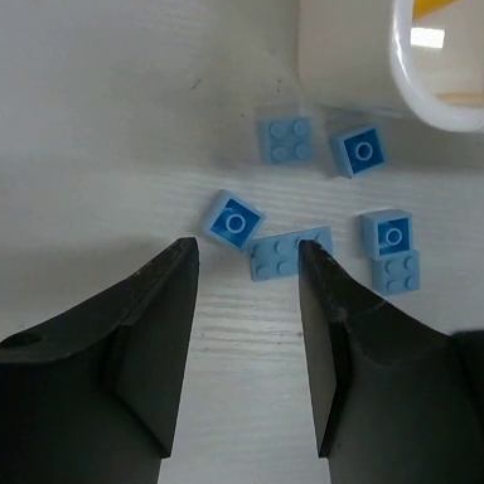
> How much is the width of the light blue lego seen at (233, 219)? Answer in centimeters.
1.8 centimeters
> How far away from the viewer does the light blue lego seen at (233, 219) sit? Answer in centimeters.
17.0 centimeters
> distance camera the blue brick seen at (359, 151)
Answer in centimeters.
17.9 centimeters
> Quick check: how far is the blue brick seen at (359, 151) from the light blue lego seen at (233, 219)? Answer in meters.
0.052 meters
